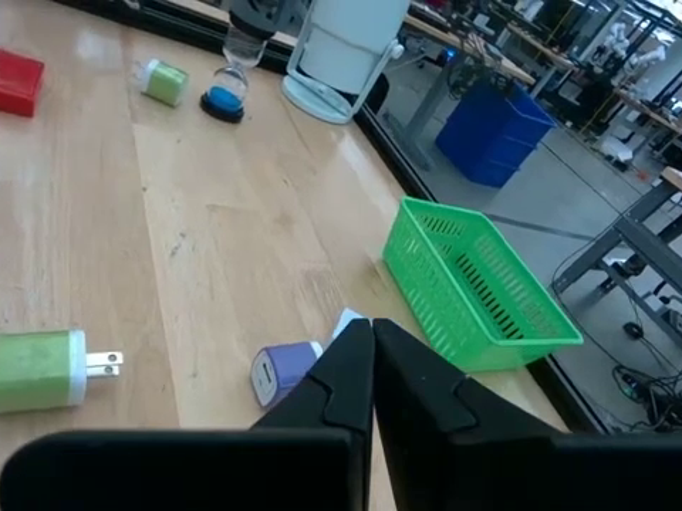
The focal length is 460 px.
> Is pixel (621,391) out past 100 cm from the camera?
yep
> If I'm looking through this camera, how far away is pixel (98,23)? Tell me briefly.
Seen from the camera, pixel (98,23) lies at a depth of 49.0 cm.
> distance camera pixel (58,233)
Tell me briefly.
Looking through the camera, pixel (58,233) is about 27.1 cm away.
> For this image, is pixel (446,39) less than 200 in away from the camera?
yep
